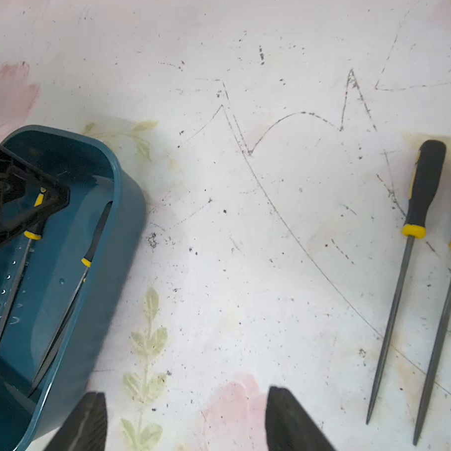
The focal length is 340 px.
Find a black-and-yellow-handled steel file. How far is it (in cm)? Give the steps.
Location: (431, 158)
Edge pixels: (368, 423), (434, 140)
Apparent size = √((434 − 368)² + (423 − 140)²) = 291 px
Physical size ≈ 17.7 cm
Depth = focal length × physical size / apparent size = 340 × 17.7 / 291 = 20.7 cm
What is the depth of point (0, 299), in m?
0.359
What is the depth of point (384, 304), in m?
0.225
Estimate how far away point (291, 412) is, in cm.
8.2
